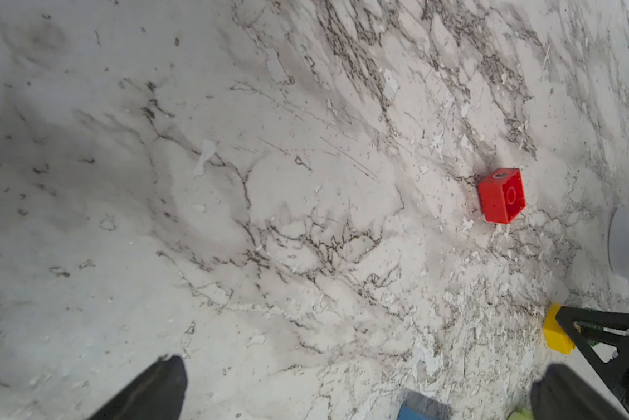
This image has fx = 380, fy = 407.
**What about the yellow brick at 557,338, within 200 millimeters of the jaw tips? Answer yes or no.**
no

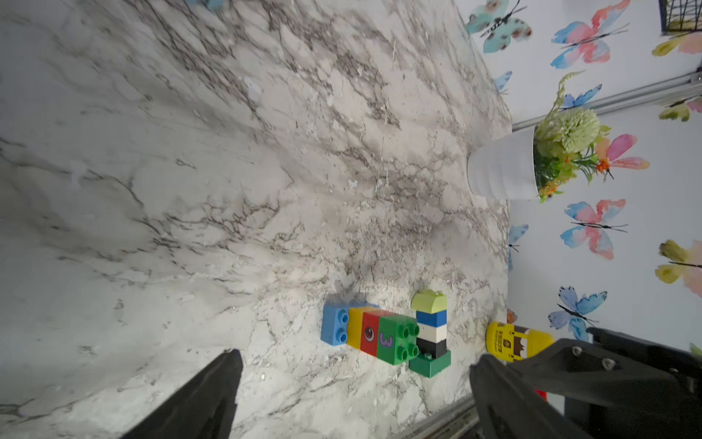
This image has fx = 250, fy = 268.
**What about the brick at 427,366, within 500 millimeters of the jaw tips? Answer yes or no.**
yes

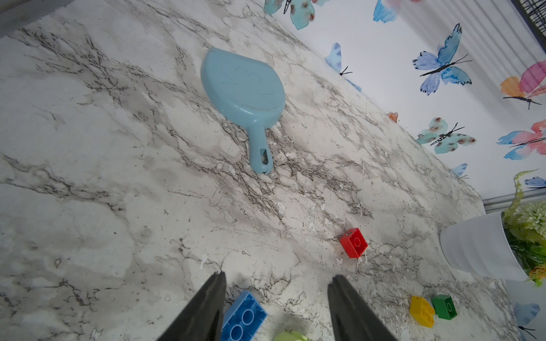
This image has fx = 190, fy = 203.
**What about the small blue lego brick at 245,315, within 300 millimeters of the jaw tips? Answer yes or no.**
yes

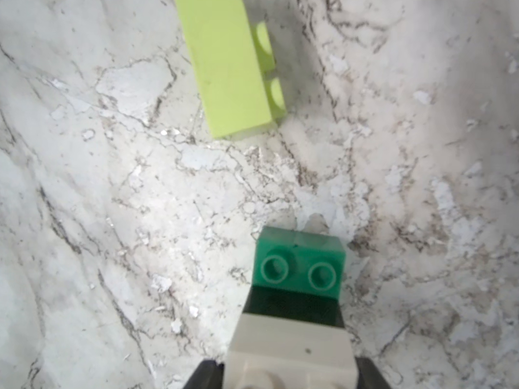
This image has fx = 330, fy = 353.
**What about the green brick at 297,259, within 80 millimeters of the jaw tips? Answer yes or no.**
yes

